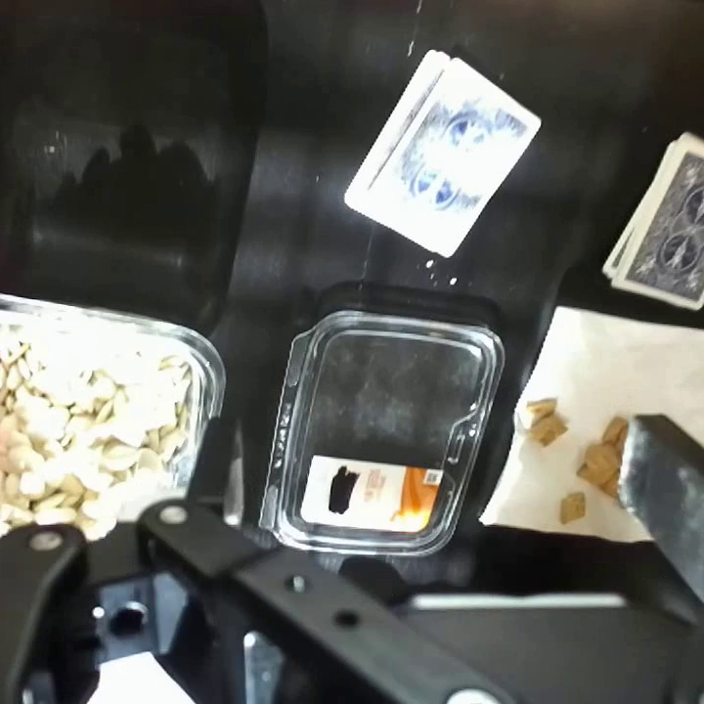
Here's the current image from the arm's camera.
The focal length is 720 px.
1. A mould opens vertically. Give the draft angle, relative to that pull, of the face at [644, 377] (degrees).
88°
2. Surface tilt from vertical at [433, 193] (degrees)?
90°
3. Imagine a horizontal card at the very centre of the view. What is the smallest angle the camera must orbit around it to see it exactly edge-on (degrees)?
66°
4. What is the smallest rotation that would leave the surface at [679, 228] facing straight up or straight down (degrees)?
0°
